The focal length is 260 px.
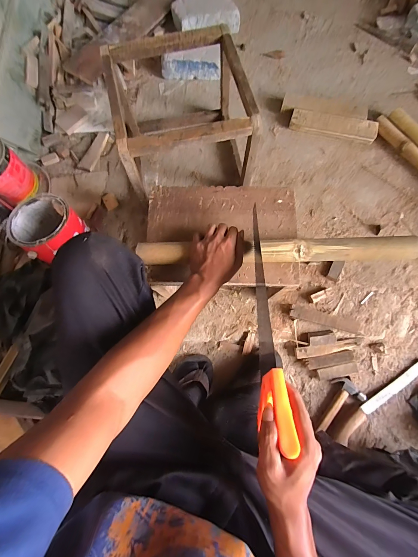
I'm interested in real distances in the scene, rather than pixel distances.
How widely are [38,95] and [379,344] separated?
130.8 cm

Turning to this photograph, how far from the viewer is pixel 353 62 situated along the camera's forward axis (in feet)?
3.043

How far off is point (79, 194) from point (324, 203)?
76.0 centimetres

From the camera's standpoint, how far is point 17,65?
848 mm

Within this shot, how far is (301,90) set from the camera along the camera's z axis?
90.3cm

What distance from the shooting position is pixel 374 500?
1.365 ft

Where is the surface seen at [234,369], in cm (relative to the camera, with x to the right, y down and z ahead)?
(7.2, 25.5, 73.7)

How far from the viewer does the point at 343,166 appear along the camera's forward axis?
836 mm

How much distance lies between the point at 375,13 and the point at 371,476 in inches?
57.15

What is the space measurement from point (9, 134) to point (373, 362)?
1262mm

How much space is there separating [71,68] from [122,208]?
0.581 metres

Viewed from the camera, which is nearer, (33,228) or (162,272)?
(162,272)

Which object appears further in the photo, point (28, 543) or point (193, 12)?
point (193, 12)

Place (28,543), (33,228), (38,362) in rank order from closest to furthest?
(28,543) → (38,362) → (33,228)

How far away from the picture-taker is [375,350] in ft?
2.415

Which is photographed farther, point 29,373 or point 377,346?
point 377,346

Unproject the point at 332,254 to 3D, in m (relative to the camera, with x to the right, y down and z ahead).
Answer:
(0.234, -0.047, 0.501)

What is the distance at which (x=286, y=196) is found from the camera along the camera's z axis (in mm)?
583

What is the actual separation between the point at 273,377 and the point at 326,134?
2.679 feet

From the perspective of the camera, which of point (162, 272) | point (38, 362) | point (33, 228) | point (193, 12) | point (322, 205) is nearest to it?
point (162, 272)

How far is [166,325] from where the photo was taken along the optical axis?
372 mm

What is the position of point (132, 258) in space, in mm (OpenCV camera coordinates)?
(-121, -31, 418)

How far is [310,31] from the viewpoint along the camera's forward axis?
0.966 meters
